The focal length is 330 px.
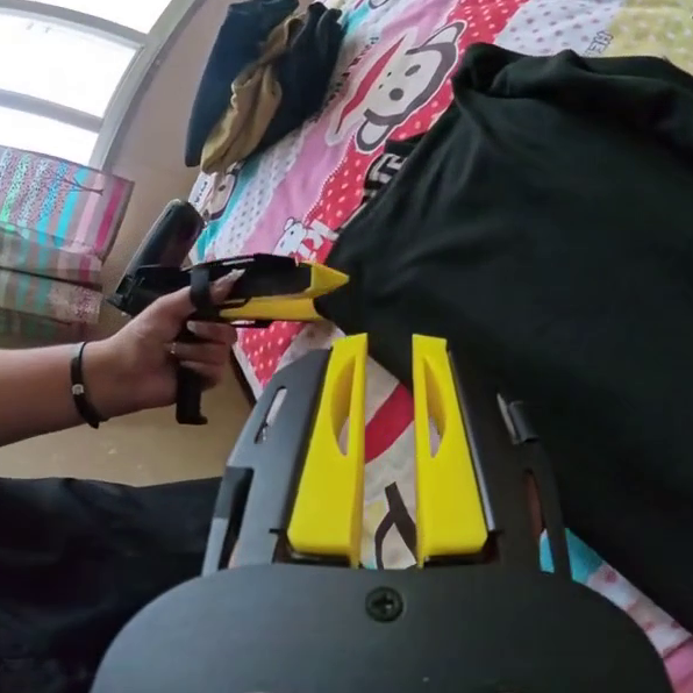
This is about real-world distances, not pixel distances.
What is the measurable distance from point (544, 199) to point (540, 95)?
0.089 meters

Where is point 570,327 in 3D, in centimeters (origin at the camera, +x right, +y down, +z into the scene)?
(12.4, -1.2, 15.4)

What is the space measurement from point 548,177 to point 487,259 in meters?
0.069

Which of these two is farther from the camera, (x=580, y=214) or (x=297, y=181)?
(x=297, y=181)

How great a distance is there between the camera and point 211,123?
48.0 centimetres

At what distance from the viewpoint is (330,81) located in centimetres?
41.3

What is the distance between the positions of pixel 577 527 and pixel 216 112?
2.266ft

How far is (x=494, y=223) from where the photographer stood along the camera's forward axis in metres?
0.190

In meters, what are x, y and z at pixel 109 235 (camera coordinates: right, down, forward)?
(-0.844, -0.389, 0.960)

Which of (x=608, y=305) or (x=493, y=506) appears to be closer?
(x=493, y=506)

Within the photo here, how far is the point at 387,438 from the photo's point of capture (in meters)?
0.237

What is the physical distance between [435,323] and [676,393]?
15.5 centimetres

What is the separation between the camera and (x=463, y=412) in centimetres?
8.4

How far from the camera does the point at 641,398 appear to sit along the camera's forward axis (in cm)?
12.1

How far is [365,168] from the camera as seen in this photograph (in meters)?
0.322

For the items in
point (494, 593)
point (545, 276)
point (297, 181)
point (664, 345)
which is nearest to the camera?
point (494, 593)

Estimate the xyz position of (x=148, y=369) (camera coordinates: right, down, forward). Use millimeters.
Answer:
(-161, 17, 239)

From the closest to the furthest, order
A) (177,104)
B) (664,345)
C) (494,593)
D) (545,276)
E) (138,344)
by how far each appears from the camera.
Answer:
(494,593) → (664,345) → (545,276) → (138,344) → (177,104)

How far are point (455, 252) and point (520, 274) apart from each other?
4.8cm

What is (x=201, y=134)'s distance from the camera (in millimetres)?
504

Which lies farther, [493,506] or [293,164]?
[293,164]

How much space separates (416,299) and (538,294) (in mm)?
85

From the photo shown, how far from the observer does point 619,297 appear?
135 mm
